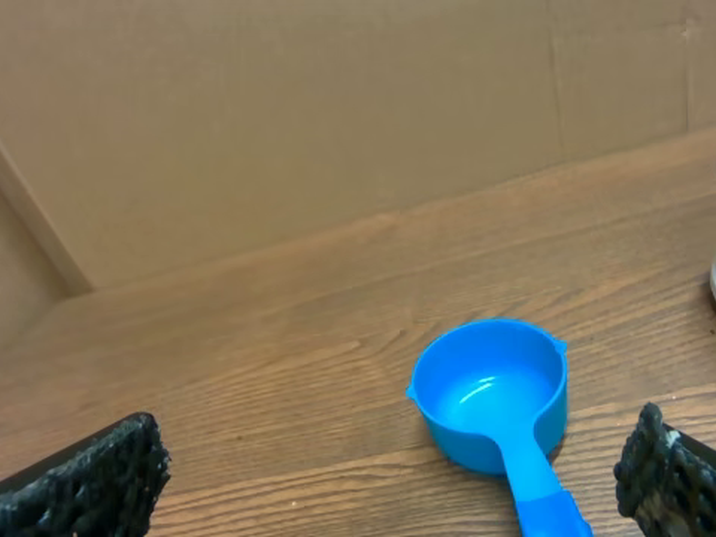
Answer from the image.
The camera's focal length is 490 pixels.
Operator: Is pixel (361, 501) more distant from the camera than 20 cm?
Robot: Yep
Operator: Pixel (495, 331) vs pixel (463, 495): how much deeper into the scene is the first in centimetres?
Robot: 3.9
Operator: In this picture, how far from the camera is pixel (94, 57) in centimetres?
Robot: 56.5
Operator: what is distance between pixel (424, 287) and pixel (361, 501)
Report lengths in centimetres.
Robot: 21.3
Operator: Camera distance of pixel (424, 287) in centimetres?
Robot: 44.6
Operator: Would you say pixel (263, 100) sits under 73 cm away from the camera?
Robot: Yep
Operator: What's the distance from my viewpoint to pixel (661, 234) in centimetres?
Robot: 39.3
